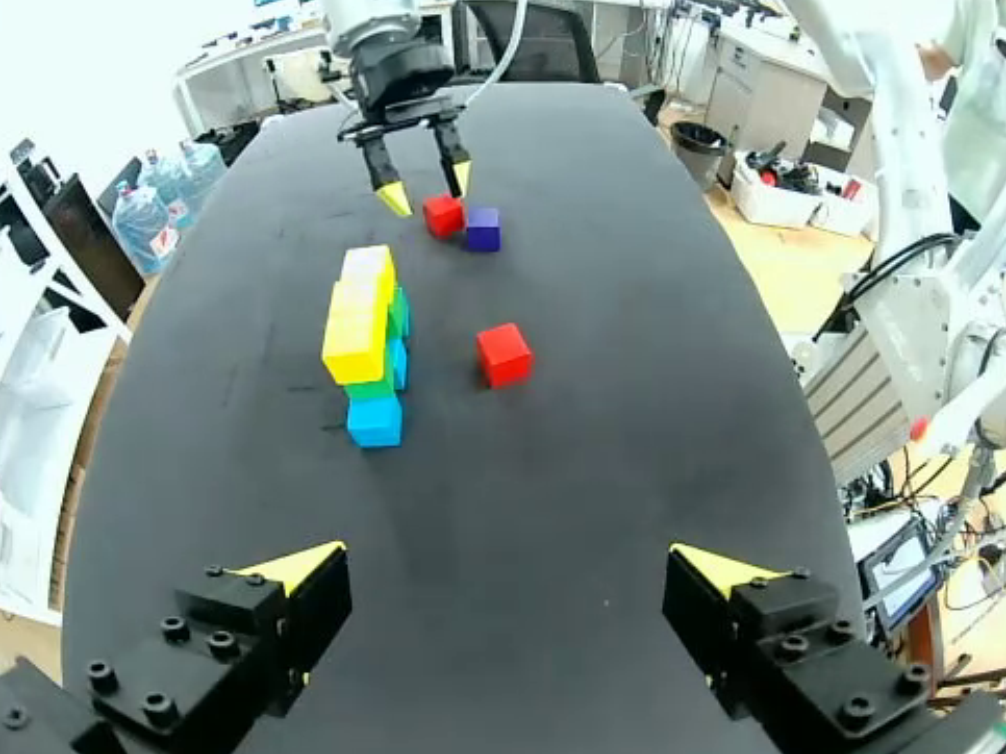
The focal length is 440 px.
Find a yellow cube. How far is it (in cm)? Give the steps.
Pixel: (353, 338)
Opposite edges: (354, 313), (354, 384)
Apparent span = 384 - 313 = 71 px
Real span: about 4.2 cm
Distance from the camera = focal length * real span / apparent span = 440 * 4.2 / 71 = 26.0 cm
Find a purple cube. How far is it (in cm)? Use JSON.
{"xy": [482, 219], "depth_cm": 38.5}
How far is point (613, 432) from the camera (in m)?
0.304
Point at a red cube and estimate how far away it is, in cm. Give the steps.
Pixel: (500, 348)
Opposite edges: (495, 327), (514, 382)
Apparent span = sqrt((514 - 495)^2 + (382 - 327)^2) = 58 px
Real span: about 4.2 cm
Distance from the camera = focal length * real span / apparent span = 440 * 4.2 / 58 = 31.9 cm
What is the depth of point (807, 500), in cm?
26.9
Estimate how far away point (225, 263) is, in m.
0.419
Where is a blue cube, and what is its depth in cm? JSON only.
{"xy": [371, 417], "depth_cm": 27.9}
